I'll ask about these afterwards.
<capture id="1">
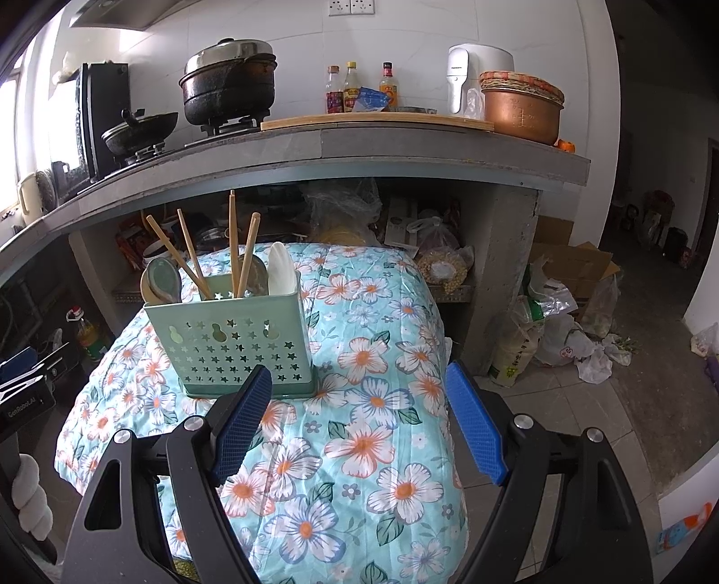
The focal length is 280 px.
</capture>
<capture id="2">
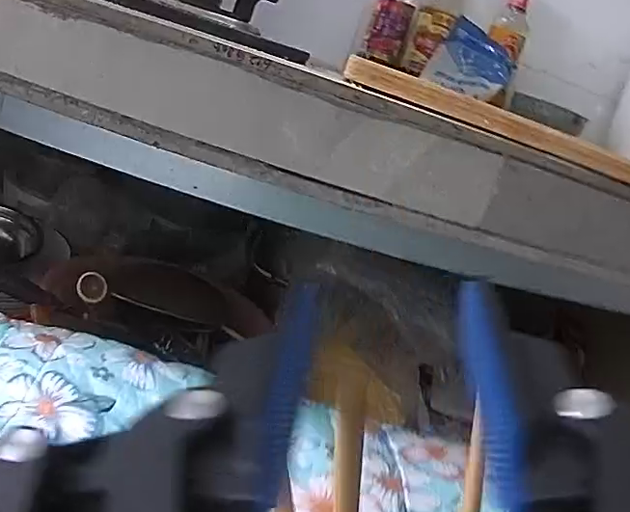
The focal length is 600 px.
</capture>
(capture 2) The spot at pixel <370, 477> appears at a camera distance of 42.2 cm.
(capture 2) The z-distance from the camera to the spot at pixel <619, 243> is 43.5 cm.
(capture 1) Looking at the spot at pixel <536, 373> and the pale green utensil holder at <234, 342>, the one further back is the spot at pixel <536, 373>.
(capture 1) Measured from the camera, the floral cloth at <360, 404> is 30.8 cm away.
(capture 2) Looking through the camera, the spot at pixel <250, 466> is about 8.0 cm away.
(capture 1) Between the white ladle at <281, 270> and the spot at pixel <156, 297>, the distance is 17.7 cm.
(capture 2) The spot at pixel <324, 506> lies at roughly 38.7 cm from the camera.
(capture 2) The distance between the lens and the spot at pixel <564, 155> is 40.9 cm.
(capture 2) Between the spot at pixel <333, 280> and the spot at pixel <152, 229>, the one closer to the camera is the spot at pixel <333, 280>.
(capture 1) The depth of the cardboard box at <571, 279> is 84.7 cm.
